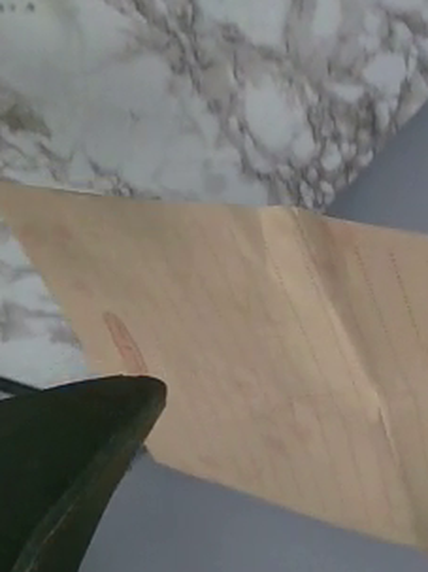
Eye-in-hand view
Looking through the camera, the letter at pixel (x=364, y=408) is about 20 centimeters away.
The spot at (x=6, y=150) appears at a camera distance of 54 centimeters.
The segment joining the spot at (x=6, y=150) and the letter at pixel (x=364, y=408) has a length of 41 centimeters.
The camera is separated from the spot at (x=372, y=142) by 72 centimeters.
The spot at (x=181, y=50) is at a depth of 55 centimeters.
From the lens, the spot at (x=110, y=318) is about 23 centimeters away.
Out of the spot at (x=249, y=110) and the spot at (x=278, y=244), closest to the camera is the spot at (x=278, y=244).
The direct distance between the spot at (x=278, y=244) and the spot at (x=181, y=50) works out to 43 centimeters.
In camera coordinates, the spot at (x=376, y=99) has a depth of 69 centimeters.
